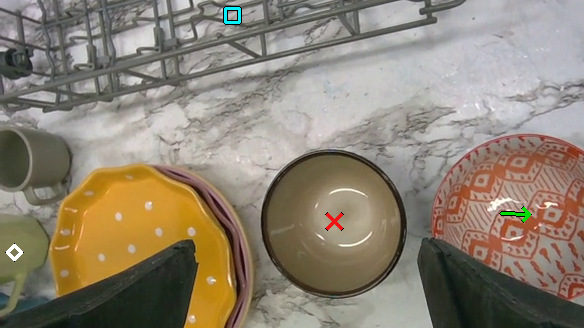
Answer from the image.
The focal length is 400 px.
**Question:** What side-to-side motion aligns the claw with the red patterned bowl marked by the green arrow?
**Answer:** 6 inches right.

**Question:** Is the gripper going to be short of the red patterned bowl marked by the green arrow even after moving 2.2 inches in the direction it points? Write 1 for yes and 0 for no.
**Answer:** 1

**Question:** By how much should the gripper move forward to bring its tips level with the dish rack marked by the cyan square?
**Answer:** Around 11 inches.

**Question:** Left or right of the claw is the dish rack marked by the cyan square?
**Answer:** Left.

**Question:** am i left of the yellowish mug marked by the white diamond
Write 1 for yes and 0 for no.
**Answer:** 0

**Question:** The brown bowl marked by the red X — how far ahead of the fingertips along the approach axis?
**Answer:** Around 5 inches.

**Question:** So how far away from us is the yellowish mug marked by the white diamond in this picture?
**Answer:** Around 16 inches.

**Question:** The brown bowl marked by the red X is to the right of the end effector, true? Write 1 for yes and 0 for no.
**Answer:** 1

